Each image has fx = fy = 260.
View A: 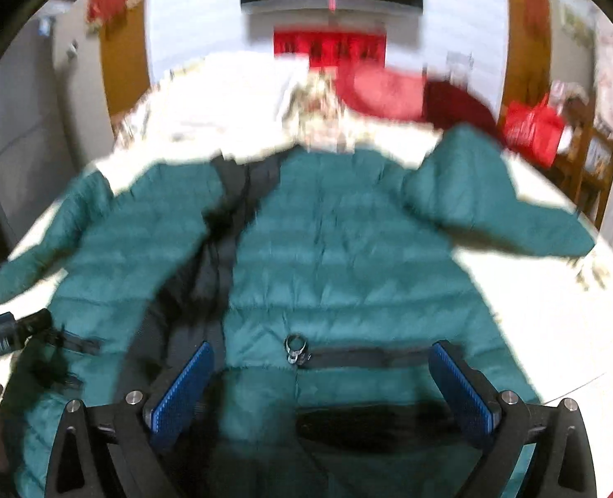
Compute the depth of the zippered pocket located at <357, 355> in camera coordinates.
Roughly 0.133 m.
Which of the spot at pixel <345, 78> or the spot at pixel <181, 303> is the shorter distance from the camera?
The spot at pixel <181, 303>, I think.
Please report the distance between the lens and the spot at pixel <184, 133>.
0.687 m or so.
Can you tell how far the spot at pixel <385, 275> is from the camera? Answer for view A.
About 0.182 m.
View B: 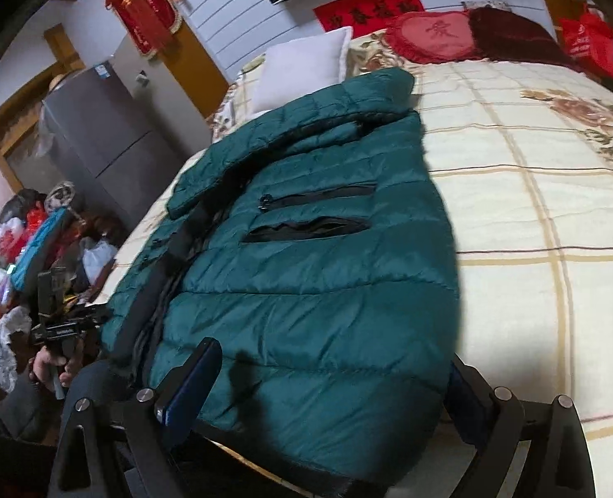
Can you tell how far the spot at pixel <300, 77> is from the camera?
Its depth is about 0.776 m.
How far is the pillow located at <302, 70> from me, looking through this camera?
Somewhere near 0.769 m.
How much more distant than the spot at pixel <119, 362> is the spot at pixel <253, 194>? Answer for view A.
By about 0.160 m.
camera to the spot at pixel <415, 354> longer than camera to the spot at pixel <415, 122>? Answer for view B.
No
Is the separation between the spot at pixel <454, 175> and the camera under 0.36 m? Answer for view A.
Yes
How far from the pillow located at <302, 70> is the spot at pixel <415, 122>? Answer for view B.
About 0.745 m, straight-line.
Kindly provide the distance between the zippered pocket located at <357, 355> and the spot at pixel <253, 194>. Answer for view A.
Around 0.207 m, point to point.
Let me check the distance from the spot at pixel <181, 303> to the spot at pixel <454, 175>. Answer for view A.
It's about 0.280 m.
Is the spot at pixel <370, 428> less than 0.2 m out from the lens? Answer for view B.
Yes
